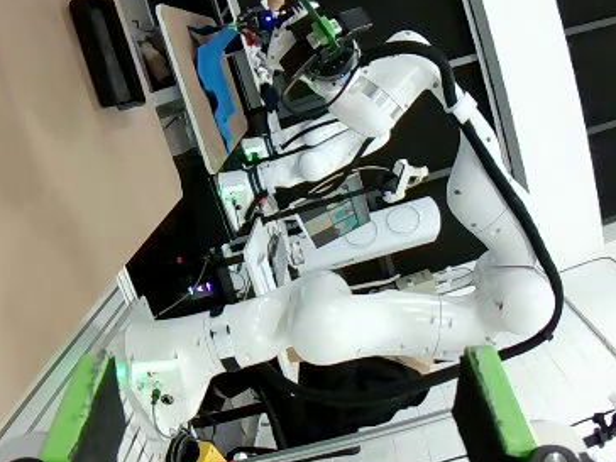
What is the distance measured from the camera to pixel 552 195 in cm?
473.7

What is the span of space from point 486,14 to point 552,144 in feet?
3.82

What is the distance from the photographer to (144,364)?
0.98m

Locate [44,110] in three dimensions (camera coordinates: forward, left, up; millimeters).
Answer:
(650, 302, 135)

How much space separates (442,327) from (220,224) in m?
1.18

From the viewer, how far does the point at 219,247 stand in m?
2.05

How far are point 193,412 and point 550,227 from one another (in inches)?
172.23

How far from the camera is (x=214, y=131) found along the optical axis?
216.5 centimetres

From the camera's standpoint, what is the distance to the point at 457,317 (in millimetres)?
951

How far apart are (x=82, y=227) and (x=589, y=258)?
501.4 cm

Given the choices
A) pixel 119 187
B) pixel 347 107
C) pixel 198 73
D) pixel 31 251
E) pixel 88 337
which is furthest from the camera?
pixel 198 73

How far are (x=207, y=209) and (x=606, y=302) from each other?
3.48 meters

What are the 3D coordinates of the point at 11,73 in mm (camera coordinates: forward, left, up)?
(584, 315, 164)

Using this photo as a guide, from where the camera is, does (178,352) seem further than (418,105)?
No

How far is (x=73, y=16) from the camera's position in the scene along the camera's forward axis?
0.80m

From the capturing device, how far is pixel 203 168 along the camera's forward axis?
2072 millimetres

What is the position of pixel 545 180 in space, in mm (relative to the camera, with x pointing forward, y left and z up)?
(4700, -1924, 391)

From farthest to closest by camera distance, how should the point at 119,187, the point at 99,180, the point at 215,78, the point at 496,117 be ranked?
1. the point at 496,117
2. the point at 215,78
3. the point at 119,187
4. the point at 99,180

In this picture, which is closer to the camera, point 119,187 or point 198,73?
point 119,187

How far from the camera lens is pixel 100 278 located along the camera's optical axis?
69.0 centimetres

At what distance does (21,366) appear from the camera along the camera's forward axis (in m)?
0.47

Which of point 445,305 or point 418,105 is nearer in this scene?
point 445,305

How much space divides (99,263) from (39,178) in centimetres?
13.6
